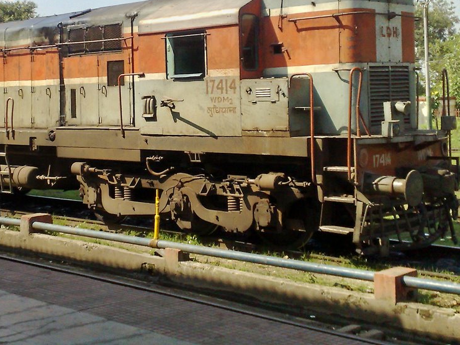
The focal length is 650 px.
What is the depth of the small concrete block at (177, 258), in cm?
817.2
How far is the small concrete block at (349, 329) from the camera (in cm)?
625.4
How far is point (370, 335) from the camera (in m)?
6.05
